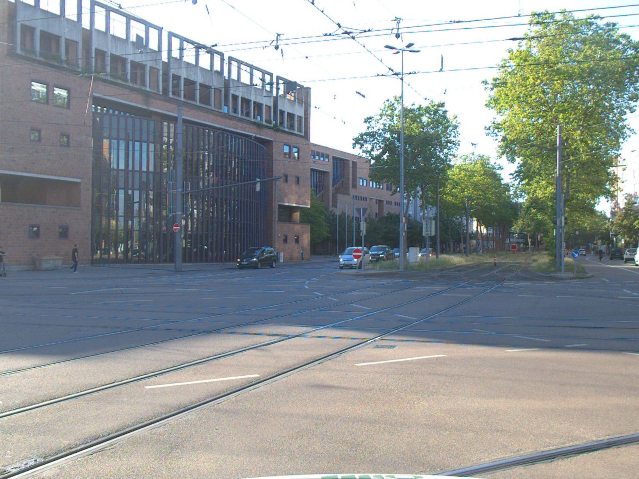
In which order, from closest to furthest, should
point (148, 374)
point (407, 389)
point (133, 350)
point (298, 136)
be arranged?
point (407, 389)
point (148, 374)
point (133, 350)
point (298, 136)

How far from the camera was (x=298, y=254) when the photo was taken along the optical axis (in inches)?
2989

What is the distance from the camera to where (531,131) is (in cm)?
4644

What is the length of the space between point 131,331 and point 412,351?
6041 mm

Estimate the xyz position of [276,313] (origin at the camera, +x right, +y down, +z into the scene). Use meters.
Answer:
(-1.08, 1.76, 16.28)

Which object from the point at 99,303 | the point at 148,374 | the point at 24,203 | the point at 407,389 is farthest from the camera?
the point at 24,203

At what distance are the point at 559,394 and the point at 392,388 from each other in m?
1.82

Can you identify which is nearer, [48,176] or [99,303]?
[99,303]

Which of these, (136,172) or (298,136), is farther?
(298,136)

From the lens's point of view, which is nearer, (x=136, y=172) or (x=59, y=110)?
(x=59, y=110)

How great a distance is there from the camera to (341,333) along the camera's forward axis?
12.2 metres

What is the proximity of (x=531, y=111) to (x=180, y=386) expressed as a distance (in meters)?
40.9

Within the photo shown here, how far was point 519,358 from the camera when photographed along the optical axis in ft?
30.2

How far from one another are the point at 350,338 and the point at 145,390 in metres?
4.76

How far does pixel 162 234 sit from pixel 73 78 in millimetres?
39683

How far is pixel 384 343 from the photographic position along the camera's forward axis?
10960mm

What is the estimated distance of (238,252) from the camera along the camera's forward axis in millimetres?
61686

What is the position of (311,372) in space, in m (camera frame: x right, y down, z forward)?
(-0.10, 1.65, 8.43)

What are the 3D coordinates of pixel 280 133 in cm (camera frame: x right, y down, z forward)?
(-439, -1156, 7373)

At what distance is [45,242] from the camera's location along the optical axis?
4694cm

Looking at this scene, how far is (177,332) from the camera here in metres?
12.6

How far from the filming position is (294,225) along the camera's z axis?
75.3 m

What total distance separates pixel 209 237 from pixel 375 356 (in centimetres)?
4966
